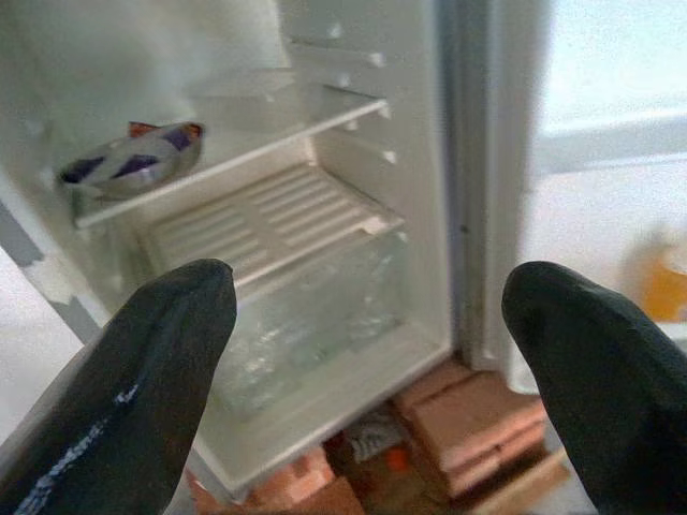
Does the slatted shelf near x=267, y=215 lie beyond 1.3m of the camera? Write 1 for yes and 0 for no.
0
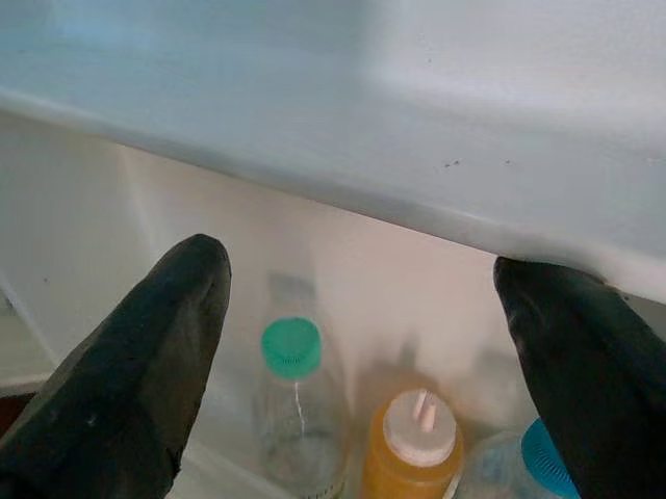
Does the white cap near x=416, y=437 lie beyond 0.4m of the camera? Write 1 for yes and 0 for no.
0
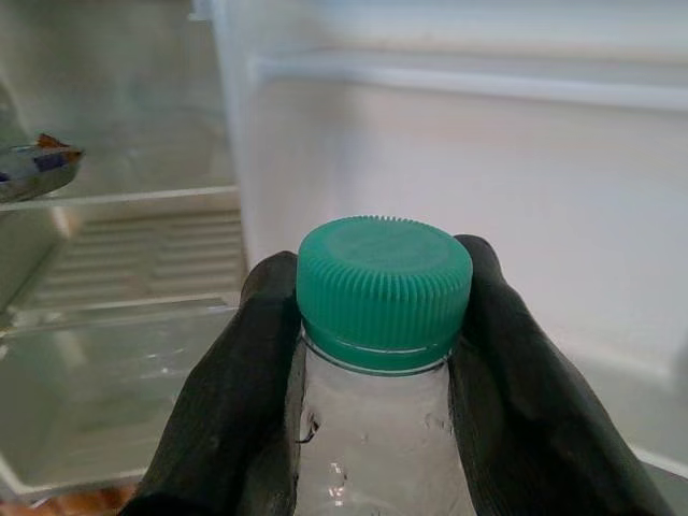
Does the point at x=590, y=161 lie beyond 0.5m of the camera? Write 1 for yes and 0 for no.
0
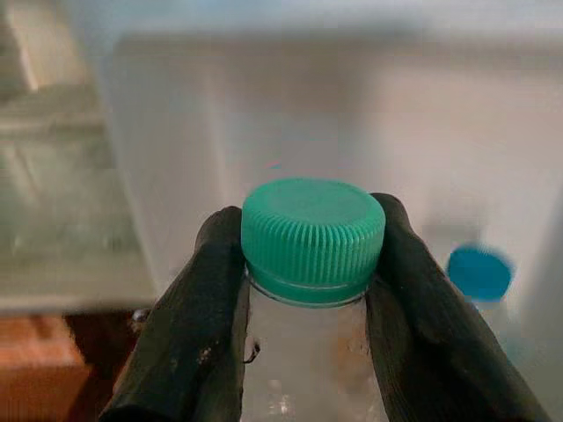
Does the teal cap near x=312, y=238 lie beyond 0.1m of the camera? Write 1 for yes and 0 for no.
0
